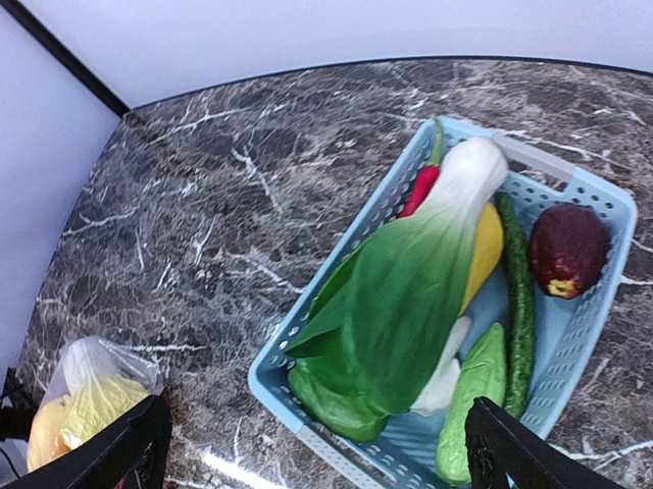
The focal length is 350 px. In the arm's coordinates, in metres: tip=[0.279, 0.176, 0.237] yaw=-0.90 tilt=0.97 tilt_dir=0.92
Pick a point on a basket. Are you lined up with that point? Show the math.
Basket: at (400, 460)
Where the gripper would land if it went straight down: (380, 415)
Gap right in the picture ≈ -0.005 m, ignoring height (the point only appears right of the landing spot because of the viewpoint)
Gap up in the picture ≈ -0.042 m
Picture right, in the arm's axes = (cos(yaw), sin(yaw)) = (cos(-0.90), sin(-0.90)) = (0.622, -0.783)
Picture up, in the arm's axes = (-sin(yaw), cos(yaw)) = (0.783, 0.622)
Move = gap right * picture right + gap up * picture up = -0.005 * (0.622, -0.783) + (-0.042) * (0.783, 0.622) = (-0.036, -0.022) m
Target = tip + move = (0.279, 0.176) + (-0.036, -0.022) = (0.243, 0.154) m
Distance to move = sqrt((-0.036)^2 + (-0.022)^2) = 0.042 m
Lined up (within 0.02 m)? 0.042 >= 0.02, so no
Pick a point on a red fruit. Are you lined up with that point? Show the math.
Red fruit: at (569, 238)
Where the gripper would land if it went straight down: (380, 415)
Gap right in the picture ≈ 0.152 m
Gap up in the picture ≈ 0.110 m
Picture right, in the arm's axes = (cos(yaw), sin(yaw)) = (cos(-0.90), sin(-0.90)) = (0.622, -0.783)
Picture up, in the arm's axes = (-sin(yaw), cos(yaw)) = (0.783, 0.622)
Move = gap right * picture right + gap up * picture up = 0.152 * (0.622, -0.783) + 0.110 * (0.783, 0.622) = (0.181, -0.051) m
Target = tip + move = (0.279, 0.176) + (0.181, -0.051) = (0.460, 0.125) m
Distance to move = sqrt(0.181^2 + (-0.051)^2) = 0.188 m
Lined up (within 0.02 m)? 0.188 >= 0.02, so no
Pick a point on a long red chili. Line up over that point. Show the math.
Long red chili: at (422, 178)
Where the gripper would land if it went straight down: (380, 415)
Gap right in the picture ≈ 0.042 m
Gap up in the picture ≈ 0.194 m
Picture right, in the arm's axes = (cos(yaw), sin(yaw)) = (cos(-0.90), sin(-0.90)) = (0.622, -0.783)
Picture up, in the arm's axes = (-sin(yaw), cos(yaw)) = (0.783, 0.622)
Move = gap right * picture right + gap up * picture up = 0.042 * (0.622, -0.783) + 0.194 * (0.783, 0.622) = (0.178, 0.088) m
Target = tip + move = (0.279, 0.176) + (0.178, 0.088) = (0.457, 0.264) m
Distance to move = sqrt(0.178^2 + 0.088^2) = 0.199 m
Lined up before moving (within 0.02 m)? 0.199 >= 0.02, so no
